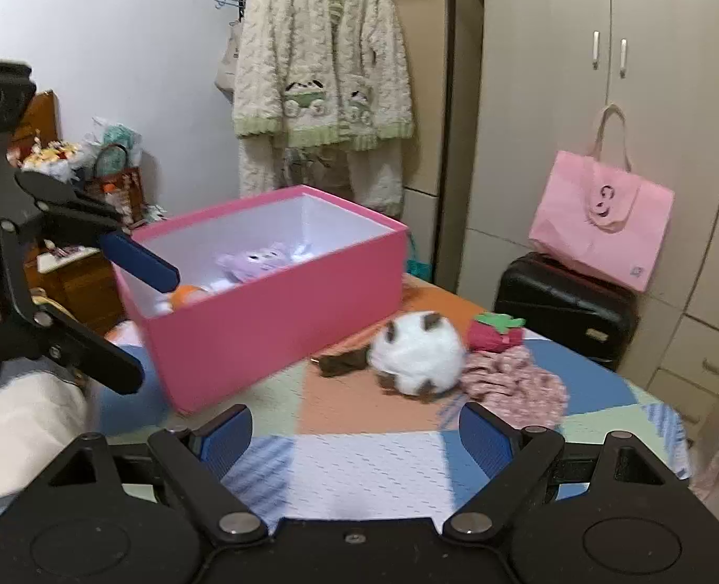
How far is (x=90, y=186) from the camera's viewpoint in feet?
3.540

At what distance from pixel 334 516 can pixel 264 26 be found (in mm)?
1045

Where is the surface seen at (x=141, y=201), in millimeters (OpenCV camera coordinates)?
(-730, -320, 1154)

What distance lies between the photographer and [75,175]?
96.6 cm

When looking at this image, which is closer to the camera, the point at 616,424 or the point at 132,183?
the point at 616,424

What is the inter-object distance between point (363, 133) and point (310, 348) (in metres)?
0.904

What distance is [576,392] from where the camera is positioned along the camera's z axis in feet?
1.156

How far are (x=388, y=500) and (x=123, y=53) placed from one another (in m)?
1.569

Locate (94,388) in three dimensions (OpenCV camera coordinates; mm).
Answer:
(-277, 95, 333)

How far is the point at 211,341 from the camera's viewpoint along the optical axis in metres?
0.302

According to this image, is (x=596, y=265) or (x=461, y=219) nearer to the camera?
(x=596, y=265)

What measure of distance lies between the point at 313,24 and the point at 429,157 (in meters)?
0.587

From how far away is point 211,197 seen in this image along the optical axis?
156.5 centimetres

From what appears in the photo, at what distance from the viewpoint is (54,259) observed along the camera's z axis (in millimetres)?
916

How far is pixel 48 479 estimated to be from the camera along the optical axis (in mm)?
53

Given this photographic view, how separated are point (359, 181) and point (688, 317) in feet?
3.686

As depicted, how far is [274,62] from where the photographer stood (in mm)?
867

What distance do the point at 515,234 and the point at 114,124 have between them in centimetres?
138.3

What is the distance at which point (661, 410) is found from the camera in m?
0.324

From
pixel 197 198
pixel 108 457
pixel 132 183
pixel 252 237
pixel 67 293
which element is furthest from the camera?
pixel 197 198

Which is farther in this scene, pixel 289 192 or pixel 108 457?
pixel 289 192

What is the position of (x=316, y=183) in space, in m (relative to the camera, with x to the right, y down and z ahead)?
(-0.176, -0.451, 1.570)

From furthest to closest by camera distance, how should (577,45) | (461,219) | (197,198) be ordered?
(197,198) > (461,219) > (577,45)
